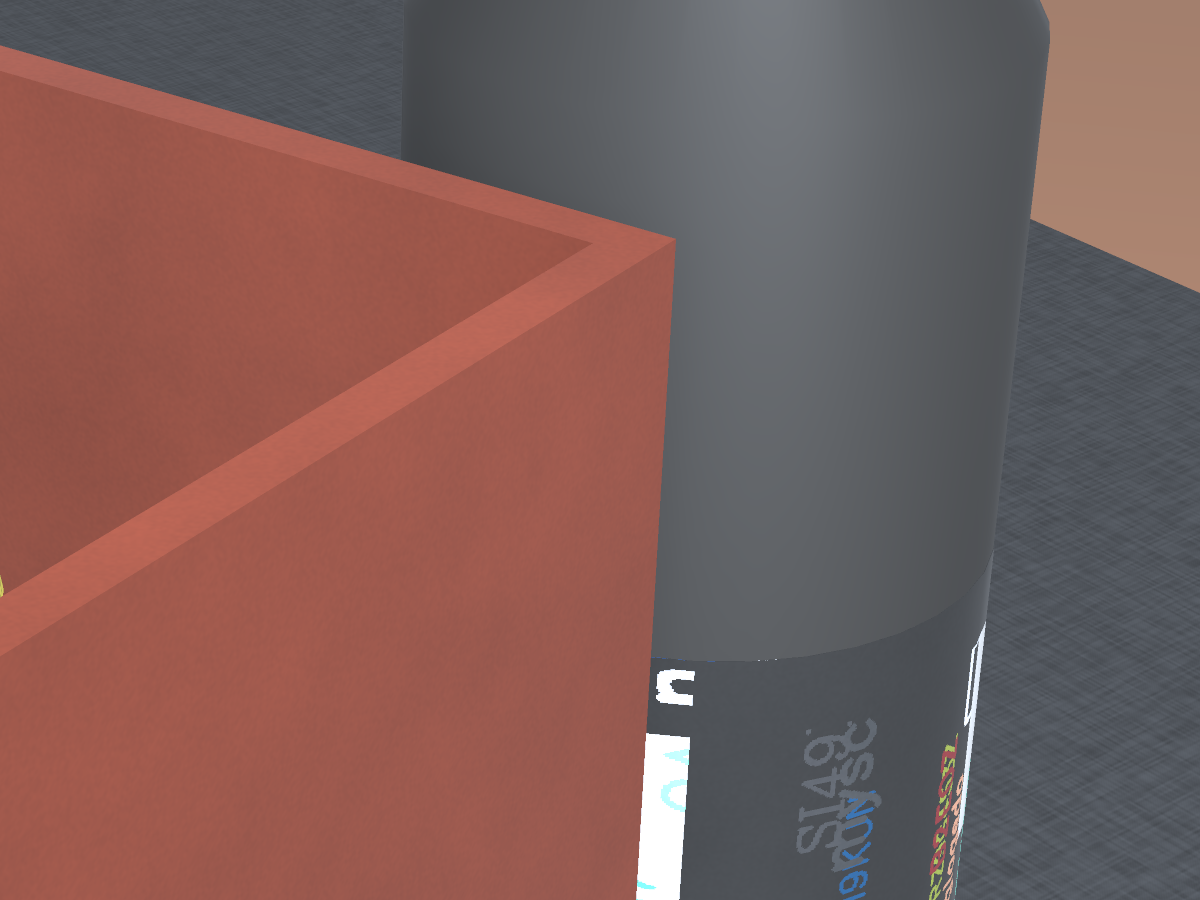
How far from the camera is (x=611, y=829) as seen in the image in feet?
1.479

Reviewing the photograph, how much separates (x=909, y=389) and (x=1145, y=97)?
10.703ft

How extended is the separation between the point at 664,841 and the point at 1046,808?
261mm

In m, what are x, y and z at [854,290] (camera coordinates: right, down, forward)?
(0.033, -0.021, 0.434)

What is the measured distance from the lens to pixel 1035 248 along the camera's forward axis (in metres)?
0.982

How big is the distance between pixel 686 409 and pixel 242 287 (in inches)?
2.46

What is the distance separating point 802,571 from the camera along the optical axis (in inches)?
17.77

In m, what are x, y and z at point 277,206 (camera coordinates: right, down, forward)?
(-0.042, -0.032, 0.442)

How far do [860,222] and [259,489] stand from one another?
107 mm

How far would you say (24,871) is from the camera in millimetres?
336

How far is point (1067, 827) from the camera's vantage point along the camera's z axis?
70.8 cm

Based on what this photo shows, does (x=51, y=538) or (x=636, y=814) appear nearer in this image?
(x=636, y=814)

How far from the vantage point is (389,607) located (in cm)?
38.4

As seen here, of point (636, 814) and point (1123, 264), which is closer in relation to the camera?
point (636, 814)

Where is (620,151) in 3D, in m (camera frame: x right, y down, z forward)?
(0.003, -0.038, 0.425)

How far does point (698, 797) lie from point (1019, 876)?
9.46 inches

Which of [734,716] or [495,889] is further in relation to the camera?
[734,716]

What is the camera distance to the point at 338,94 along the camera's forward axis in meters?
1.067

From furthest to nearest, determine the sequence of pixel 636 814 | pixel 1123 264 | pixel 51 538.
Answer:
1. pixel 1123 264
2. pixel 51 538
3. pixel 636 814

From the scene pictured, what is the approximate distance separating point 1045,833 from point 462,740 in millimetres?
321

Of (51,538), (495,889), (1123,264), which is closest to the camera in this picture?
(495,889)

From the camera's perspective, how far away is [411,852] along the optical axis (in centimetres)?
40.4

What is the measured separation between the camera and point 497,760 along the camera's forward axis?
0.417 m
